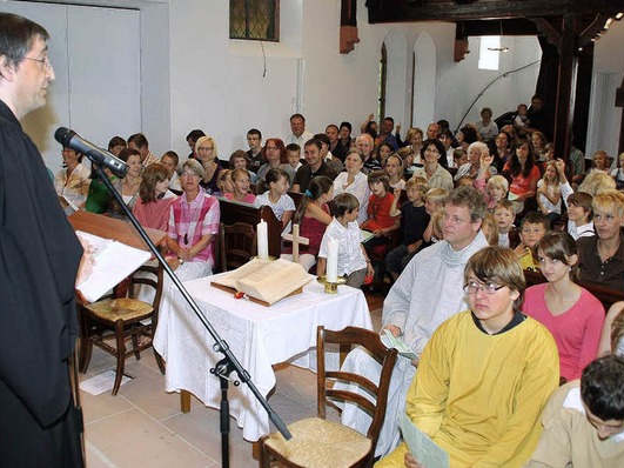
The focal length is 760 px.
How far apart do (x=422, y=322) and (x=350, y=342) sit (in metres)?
0.56

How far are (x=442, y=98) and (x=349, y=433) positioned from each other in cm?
1225

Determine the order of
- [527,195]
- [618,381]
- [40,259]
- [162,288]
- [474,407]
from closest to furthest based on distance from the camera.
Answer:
[40,259]
[618,381]
[474,407]
[162,288]
[527,195]

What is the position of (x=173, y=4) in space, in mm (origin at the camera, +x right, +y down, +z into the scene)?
(-1768, -2930, 9664)

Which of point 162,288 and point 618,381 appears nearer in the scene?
point 618,381

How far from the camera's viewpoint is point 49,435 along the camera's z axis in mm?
1808

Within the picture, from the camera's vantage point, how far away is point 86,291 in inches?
83.4

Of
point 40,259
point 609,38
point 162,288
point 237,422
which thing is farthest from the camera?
point 609,38

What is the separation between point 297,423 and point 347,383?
1.91 feet

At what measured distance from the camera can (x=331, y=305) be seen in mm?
4120

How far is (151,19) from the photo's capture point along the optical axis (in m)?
9.78

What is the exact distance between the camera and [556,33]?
10277 millimetres

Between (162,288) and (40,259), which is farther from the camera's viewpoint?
(162,288)

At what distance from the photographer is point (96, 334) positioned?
544cm

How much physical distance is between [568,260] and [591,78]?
10.8 meters

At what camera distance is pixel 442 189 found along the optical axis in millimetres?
6202

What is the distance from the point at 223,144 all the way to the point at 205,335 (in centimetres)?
673

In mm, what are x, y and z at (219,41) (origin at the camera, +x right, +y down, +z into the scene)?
(-1253, -2593, 10222)

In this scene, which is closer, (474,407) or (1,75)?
(1,75)

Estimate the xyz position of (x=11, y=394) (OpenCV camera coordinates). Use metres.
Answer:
(-0.69, 0.37, 1.74)

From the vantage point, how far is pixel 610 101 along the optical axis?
13502 mm

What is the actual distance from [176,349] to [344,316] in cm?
98

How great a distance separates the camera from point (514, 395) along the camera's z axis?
274 cm
